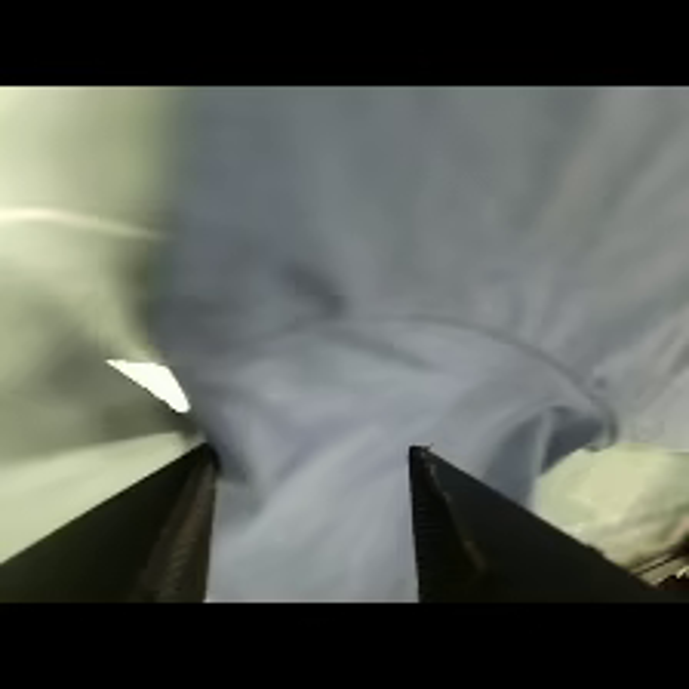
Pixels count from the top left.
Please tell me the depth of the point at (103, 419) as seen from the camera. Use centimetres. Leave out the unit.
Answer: 15.2
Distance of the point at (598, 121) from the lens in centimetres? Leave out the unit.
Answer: 19.1
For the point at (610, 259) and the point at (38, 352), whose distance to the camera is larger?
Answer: point at (610, 259)
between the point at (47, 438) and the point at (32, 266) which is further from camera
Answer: point at (47, 438)
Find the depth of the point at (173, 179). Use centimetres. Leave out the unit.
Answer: 12.8
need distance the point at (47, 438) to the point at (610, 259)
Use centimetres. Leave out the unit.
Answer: 18.3
